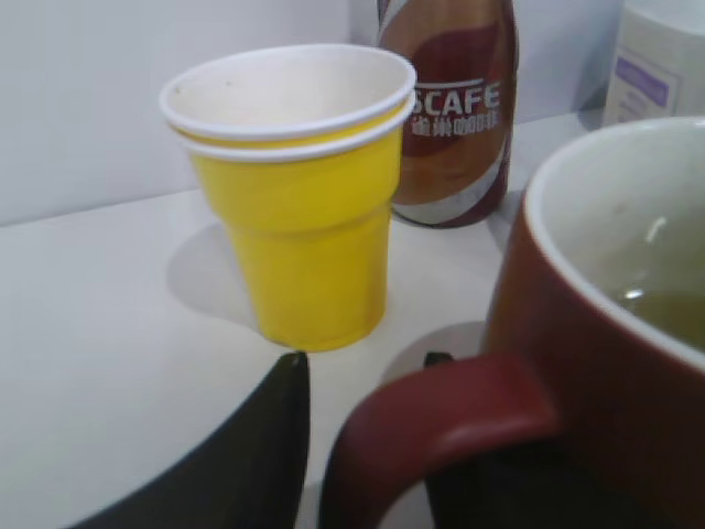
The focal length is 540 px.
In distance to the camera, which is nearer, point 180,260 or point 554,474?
point 554,474

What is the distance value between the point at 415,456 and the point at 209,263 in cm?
16.6

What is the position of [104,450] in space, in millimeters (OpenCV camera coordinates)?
(-69, 57, 153)

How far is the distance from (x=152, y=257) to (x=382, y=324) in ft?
0.356

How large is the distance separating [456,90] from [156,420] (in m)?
0.149

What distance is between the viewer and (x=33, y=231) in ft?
0.846

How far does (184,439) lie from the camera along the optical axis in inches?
6.05

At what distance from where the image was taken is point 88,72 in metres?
0.242

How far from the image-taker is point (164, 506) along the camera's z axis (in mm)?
65

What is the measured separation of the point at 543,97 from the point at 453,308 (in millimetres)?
187

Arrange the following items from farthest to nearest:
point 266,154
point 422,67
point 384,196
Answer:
point 422,67
point 384,196
point 266,154

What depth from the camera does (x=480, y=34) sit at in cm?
19.4

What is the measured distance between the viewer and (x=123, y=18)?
23.5cm

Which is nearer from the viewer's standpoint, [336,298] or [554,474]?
[554,474]

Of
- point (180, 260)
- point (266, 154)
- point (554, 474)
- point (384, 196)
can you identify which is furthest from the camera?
point (180, 260)

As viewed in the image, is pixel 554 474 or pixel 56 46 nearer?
pixel 554 474

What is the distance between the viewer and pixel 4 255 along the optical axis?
24.2 centimetres

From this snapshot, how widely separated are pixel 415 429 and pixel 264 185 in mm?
77

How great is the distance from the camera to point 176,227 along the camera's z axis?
0.822 ft

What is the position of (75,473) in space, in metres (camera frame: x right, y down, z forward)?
(-0.075, 0.061, 0.147)

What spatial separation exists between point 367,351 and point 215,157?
81 millimetres

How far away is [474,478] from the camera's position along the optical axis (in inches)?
3.03

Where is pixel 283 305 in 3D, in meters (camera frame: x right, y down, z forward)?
(-0.021, 0.018, 0.168)
